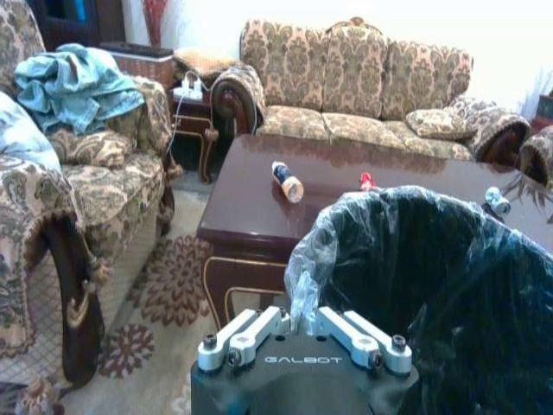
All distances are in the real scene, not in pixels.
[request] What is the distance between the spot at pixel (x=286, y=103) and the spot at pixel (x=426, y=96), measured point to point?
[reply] 122.6 centimetres
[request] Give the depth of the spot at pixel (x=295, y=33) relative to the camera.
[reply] 237.9 centimetres
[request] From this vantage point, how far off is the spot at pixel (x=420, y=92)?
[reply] 243.8 centimetres
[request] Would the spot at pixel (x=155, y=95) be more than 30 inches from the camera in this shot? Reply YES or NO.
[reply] YES
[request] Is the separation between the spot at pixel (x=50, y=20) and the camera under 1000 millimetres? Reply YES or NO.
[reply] NO
